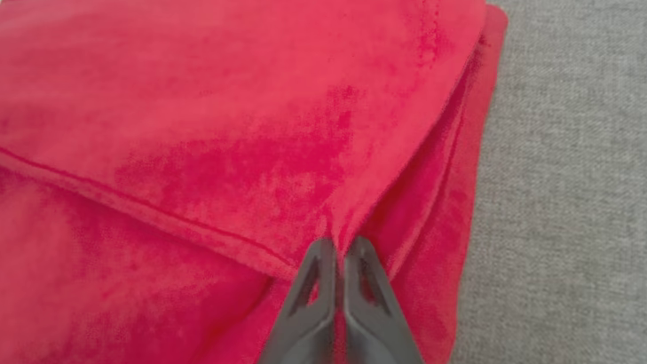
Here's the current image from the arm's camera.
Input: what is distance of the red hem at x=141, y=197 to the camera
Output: 4.2 in or so.
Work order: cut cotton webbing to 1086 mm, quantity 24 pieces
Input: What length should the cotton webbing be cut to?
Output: The cotton webbing should be cut to 1086 mm.
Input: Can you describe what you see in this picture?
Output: A dark two-fingered gripper is pinching a fold of soft red fabric that lies on a grey woven surface.
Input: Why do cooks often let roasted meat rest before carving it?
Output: Resting lets the juices settle back through the meat so that fewer run out when it is cut.
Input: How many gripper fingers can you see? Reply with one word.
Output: Two
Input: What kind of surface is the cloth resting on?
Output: A grey woven fabric surface
